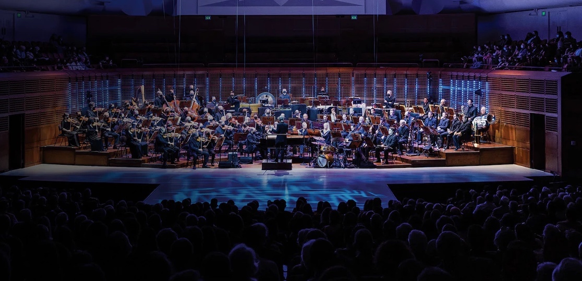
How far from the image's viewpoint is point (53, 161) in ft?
64.3

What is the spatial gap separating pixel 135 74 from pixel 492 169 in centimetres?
1521

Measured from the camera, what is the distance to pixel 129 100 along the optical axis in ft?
83.0

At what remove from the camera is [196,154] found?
1844 centimetres

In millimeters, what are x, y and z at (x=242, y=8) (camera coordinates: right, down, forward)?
(-2247, -6170, 29031)

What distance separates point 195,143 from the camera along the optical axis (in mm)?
18438

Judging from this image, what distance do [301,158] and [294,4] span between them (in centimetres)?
1156

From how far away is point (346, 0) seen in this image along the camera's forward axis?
28.8m

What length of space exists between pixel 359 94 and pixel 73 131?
1303 cm

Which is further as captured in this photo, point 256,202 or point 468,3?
point 468,3

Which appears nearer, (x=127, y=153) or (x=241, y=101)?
(x=127, y=153)

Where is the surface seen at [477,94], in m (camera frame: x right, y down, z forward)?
(6.42, -1.60, 21.47)

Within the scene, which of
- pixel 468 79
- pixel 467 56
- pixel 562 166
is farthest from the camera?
pixel 467 56

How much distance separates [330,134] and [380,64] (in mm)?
10391

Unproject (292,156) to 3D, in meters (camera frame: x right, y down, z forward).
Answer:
(0.04, 0.52, 19.98)

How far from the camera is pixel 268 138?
59.5 feet

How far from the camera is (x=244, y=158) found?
19516 mm

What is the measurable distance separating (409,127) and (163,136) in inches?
308

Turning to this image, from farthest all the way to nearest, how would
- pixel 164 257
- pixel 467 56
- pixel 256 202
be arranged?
pixel 467 56 → pixel 256 202 → pixel 164 257

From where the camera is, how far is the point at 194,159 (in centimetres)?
1844

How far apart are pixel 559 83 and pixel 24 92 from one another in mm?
16170

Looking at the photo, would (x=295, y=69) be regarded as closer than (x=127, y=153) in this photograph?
No

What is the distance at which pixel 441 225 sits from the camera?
283 inches
